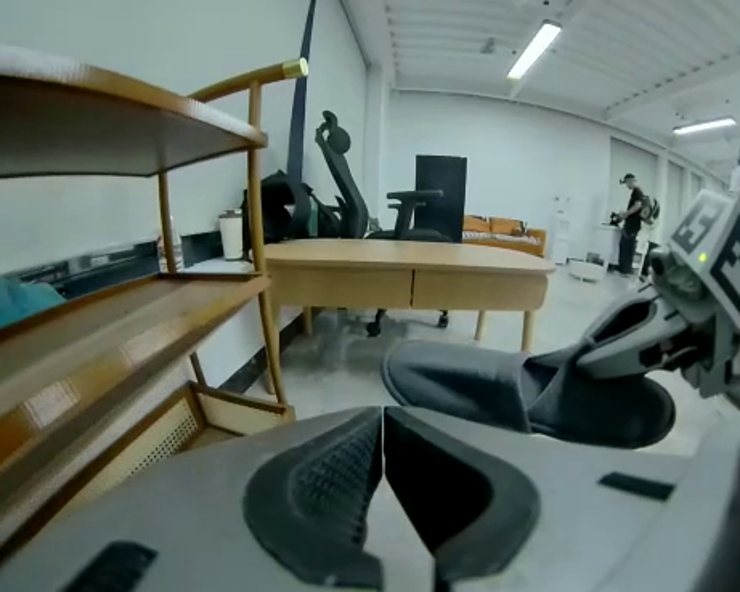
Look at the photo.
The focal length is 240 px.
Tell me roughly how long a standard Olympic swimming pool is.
An Olympic swimming pool is 50 metres long.
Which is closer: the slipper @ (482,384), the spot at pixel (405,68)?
the slipper @ (482,384)
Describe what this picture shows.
A robotic gripper holds a dark grey slipper in a white-walled room with a wooden shelf unit, a desk, office seating and a person standing in the background.
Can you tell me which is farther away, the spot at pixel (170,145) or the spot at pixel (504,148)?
the spot at pixel (504,148)
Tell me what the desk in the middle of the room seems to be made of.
It seems to be made of light-coloured wood.
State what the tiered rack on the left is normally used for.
Holding or storing items
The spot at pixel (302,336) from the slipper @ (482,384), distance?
1030 mm
